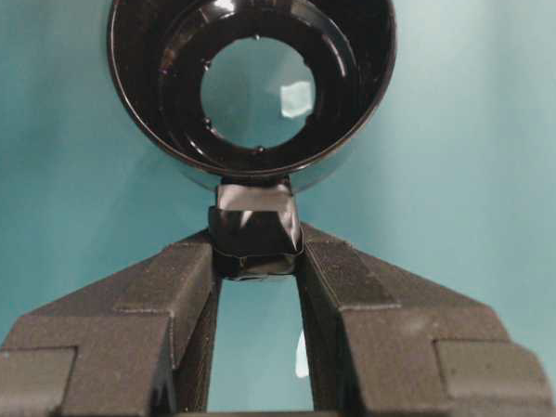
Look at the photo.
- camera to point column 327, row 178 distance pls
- From the lens, point column 327, row 178 is about 0.214 m away.
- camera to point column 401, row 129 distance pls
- From the lens, point column 401, row 129 is about 0.218 m away.
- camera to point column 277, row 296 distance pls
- From the lens, point column 277, row 296 is about 0.207 m away.
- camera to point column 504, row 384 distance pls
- From the lens, point column 504, row 384 is about 0.089 m away.
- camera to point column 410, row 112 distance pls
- From the lens, point column 410, row 112 is about 0.219 m away.
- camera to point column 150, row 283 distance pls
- From the lens, point column 150, row 283 is about 0.112 m away.
